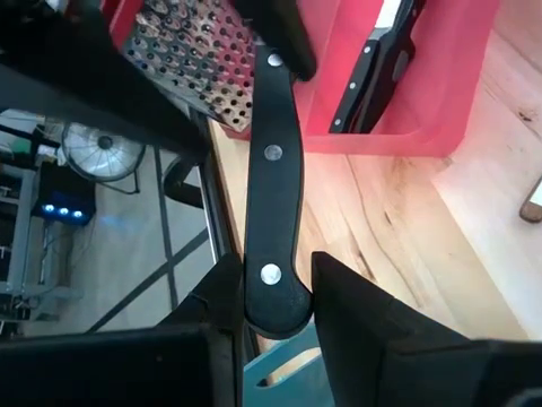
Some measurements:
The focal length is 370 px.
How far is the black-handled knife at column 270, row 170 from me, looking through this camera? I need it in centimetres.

11.5

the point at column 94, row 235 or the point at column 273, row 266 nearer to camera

point at column 273, row 266

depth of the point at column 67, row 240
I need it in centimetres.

363.1

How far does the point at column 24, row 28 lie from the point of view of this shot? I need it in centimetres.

11.4

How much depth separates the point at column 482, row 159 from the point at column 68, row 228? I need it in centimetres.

342.5

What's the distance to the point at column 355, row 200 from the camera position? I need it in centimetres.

34.1

